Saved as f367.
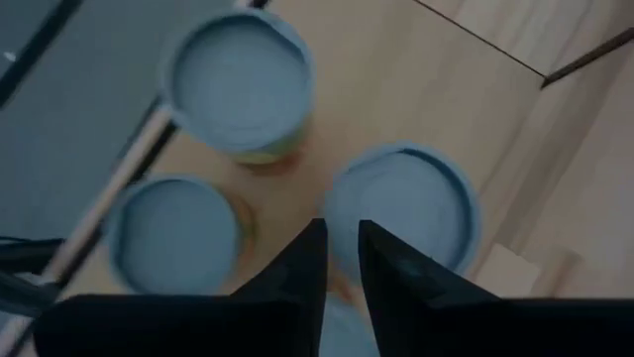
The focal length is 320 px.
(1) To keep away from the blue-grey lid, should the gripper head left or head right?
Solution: right
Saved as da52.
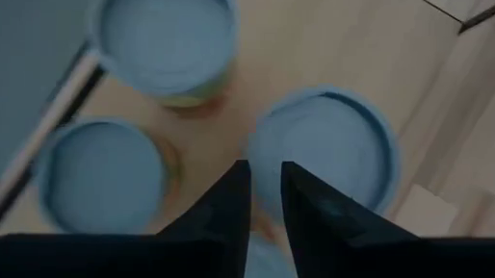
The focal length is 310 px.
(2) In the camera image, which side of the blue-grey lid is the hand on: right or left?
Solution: right
